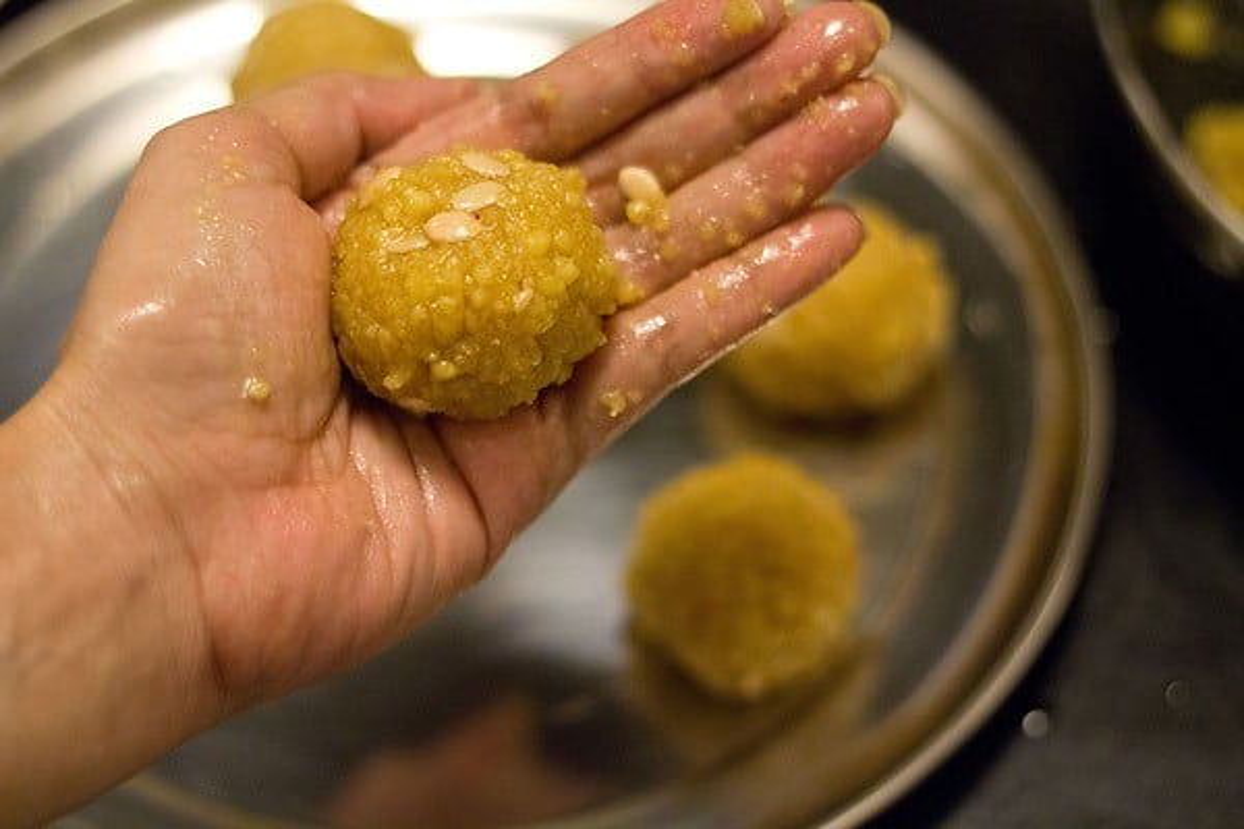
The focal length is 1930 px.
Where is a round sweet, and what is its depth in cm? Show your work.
Location: (469, 282)
Endpoints: (334, 332), (602, 235)
Size in the image = sqrt((602 - 334)^2 + (332 - 235)^2) = 285 px
True size: about 4.5 cm
Distance = focal length * true size / size in the image = 1930 * 4.5 / 285 = 30.5 cm
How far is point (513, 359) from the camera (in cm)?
30.5
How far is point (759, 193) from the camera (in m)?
0.331
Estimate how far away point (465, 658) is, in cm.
38.6
